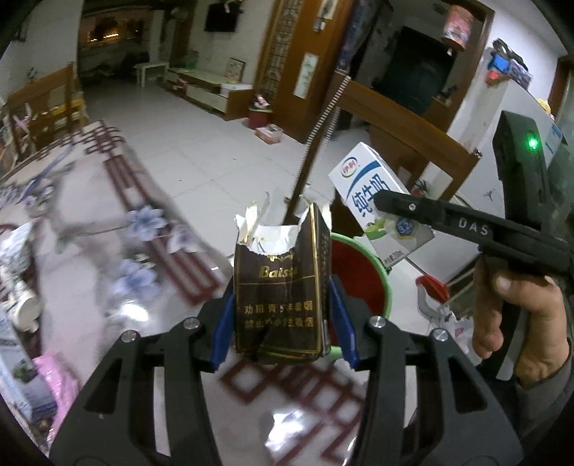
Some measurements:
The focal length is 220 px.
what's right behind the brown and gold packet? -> a round green-rimmed container, red inside
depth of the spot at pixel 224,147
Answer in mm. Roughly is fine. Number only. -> 1818
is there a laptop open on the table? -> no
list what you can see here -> A patterned tablecloth on a table, a brown and gold packet in black gripper fingers, a green-rimmed container, a white box-like pack with blue print, a hand holding a black device, wooden chairs, a fridge, and cabinets.
